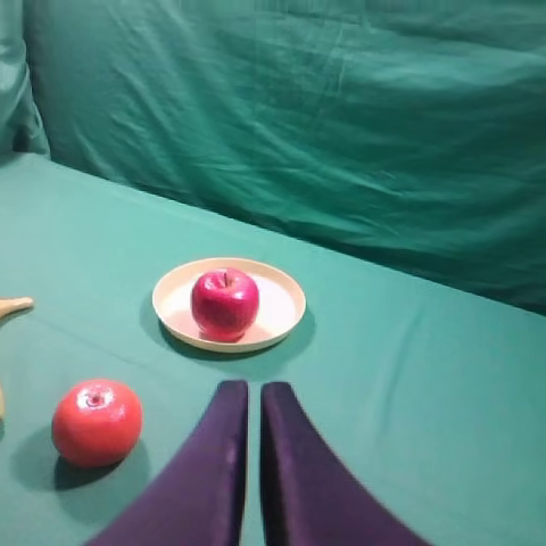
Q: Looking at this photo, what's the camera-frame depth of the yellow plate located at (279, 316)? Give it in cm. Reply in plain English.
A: From where the picture was taken, the yellow plate located at (279, 316) is about 68.6 cm away.
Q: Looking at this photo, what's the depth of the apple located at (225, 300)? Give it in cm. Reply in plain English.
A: From where the picture was taken, the apple located at (225, 300) is about 60.2 cm away.
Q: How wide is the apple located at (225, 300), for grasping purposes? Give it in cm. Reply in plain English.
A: For the apple located at (225, 300), the width is 7.4 cm.
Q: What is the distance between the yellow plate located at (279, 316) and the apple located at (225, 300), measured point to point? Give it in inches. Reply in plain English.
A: A string stretched from the yellow plate located at (279, 316) to the apple located at (225, 300) would measure 4.2 in.
